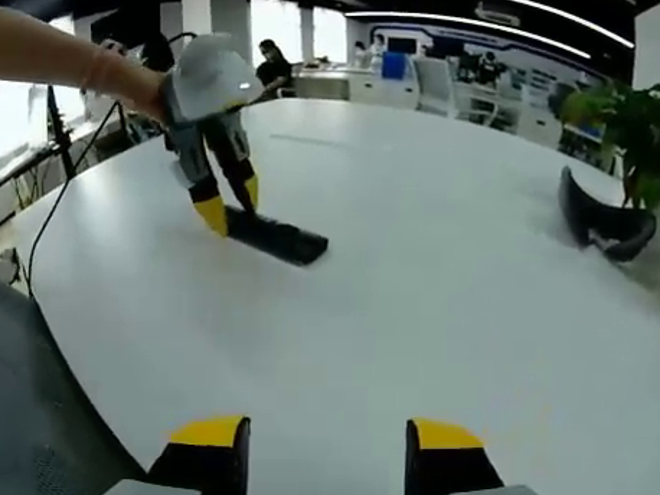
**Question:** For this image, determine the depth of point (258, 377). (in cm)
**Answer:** around 18.4 cm

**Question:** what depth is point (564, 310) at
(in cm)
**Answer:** around 22.5 cm

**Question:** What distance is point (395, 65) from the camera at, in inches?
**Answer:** around 107.5 in

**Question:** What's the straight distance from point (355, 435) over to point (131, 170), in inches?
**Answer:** around 25.9 in

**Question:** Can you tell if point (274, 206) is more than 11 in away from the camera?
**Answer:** yep

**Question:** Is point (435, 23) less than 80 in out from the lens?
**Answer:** nope

